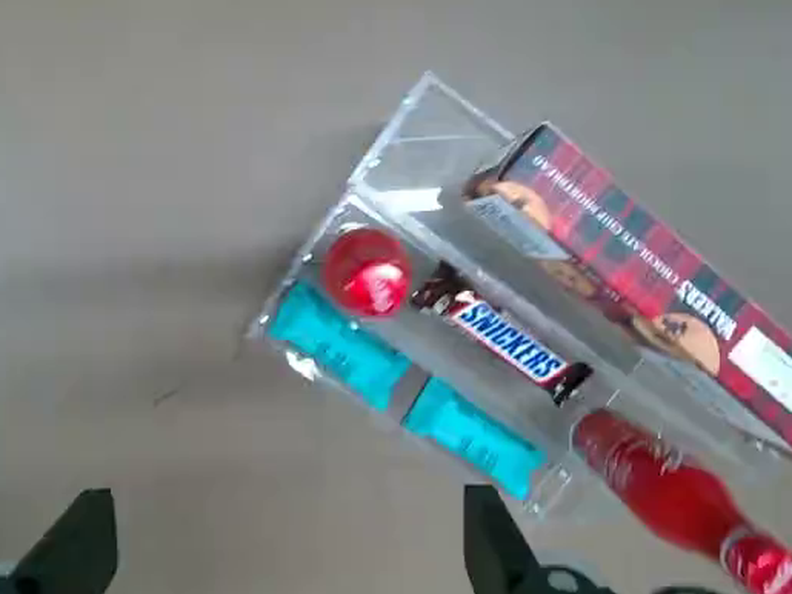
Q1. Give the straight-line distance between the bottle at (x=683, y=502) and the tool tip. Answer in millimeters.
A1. 284 mm

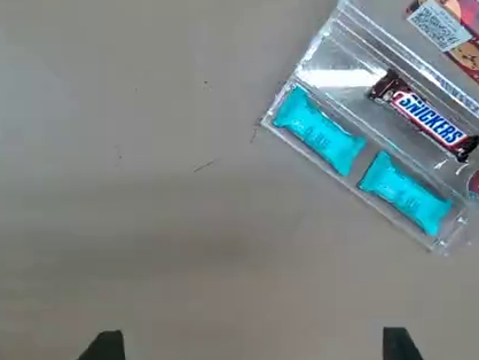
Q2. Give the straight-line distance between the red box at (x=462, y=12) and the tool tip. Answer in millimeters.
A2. 324 mm

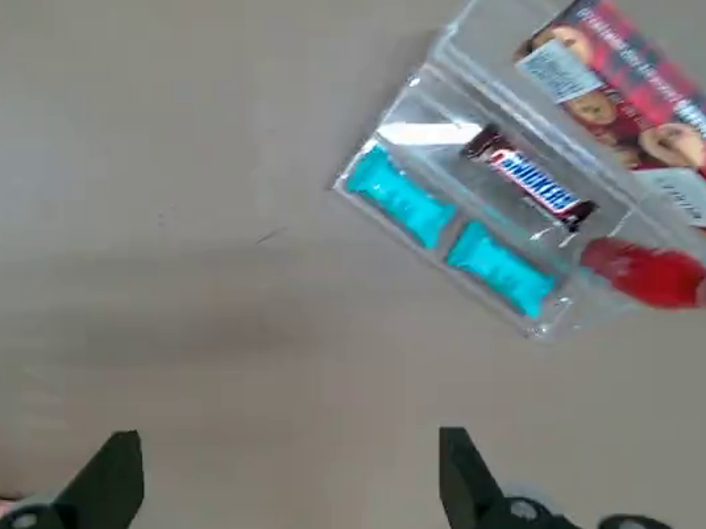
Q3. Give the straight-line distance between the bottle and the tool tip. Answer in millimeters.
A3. 378 mm

